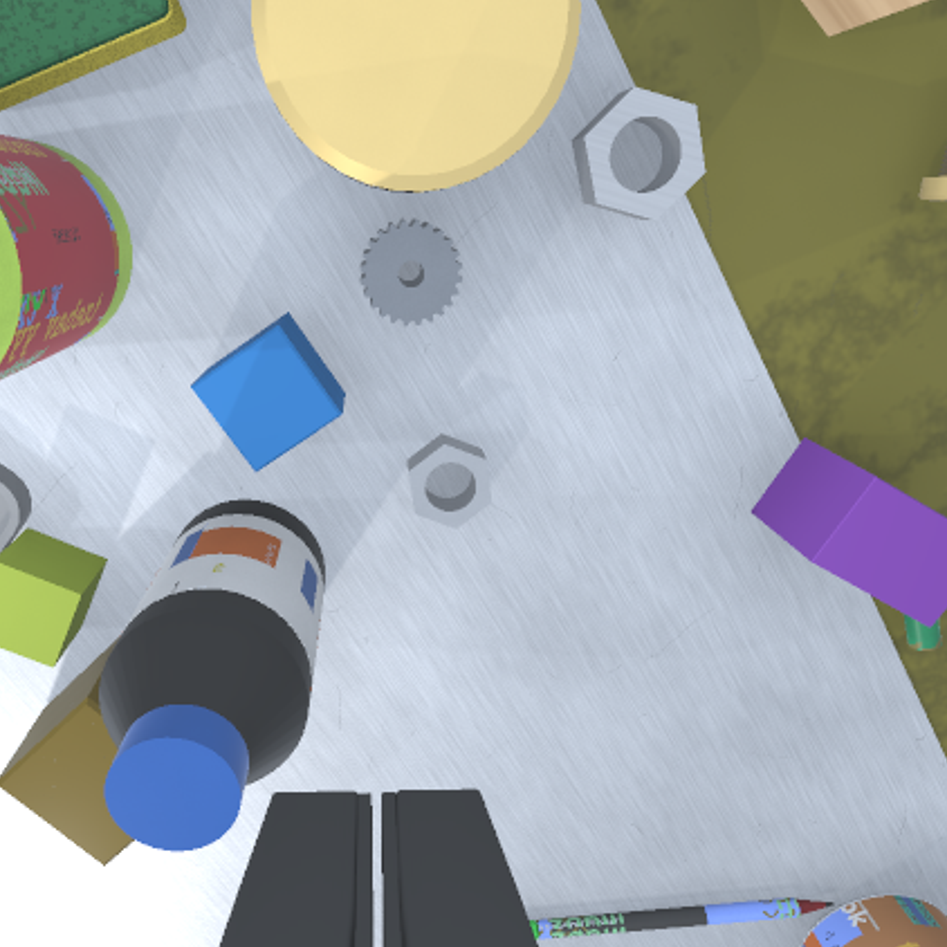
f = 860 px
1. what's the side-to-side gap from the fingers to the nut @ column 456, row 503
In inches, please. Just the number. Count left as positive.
-1.1
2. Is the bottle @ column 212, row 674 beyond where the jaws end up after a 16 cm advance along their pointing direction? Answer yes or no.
no
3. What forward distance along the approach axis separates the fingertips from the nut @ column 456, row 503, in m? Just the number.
0.190
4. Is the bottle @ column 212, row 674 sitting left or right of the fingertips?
left
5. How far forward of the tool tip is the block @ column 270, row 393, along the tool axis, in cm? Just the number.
16.6
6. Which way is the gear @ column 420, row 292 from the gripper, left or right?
right
